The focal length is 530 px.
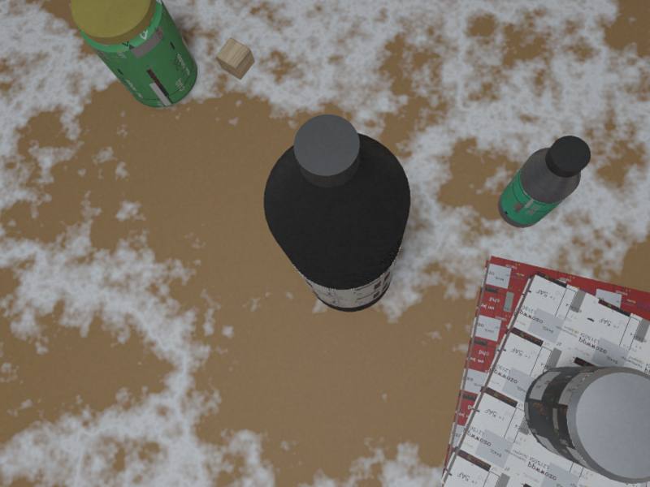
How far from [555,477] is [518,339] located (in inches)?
4.55

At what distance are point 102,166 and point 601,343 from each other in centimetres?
53.4

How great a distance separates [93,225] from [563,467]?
0.513m

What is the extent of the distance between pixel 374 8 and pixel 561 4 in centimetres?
20.8

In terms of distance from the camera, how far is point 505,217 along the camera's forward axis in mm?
533

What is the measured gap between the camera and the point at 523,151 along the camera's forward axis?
1.827ft

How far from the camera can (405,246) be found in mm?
544

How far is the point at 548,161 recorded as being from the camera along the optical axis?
41.9cm

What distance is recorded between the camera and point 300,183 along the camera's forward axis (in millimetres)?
268

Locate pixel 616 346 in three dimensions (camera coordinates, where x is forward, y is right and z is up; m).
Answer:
(0.464, 0.254, -0.090)

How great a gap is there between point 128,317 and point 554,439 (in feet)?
1.343

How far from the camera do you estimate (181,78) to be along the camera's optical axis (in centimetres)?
56.9

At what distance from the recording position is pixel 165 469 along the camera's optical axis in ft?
1.680

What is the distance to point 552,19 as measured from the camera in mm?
589

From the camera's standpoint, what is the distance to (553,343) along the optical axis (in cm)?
46.8

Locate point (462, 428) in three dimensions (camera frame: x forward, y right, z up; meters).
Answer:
(0.478, 0.124, -0.167)

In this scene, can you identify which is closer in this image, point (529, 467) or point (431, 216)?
point (529, 467)

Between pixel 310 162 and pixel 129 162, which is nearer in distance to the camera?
pixel 310 162

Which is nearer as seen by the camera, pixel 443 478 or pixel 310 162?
pixel 310 162

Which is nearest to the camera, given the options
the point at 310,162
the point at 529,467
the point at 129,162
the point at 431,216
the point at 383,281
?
the point at 310,162

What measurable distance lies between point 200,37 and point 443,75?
0.928 ft

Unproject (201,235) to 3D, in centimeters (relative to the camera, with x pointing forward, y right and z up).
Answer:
(56.3, -13.0, 0.8)

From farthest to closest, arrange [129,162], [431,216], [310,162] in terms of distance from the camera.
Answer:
[129,162] > [431,216] > [310,162]
